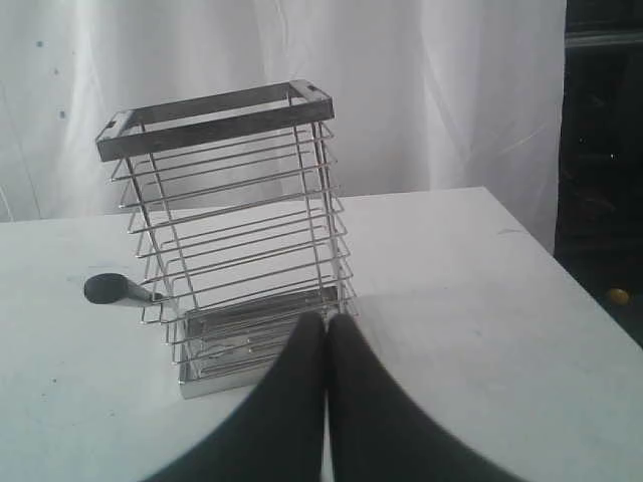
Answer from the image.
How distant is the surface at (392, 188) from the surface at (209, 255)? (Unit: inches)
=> ~14.7 inches.
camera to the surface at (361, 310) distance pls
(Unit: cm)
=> ~50.9 centimetres.
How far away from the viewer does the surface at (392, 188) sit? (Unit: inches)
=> ~34.7 inches.
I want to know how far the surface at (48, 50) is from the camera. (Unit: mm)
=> ~801 millimetres.
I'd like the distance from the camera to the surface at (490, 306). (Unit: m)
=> ~0.499 metres.
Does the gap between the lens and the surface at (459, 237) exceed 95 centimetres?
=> No.
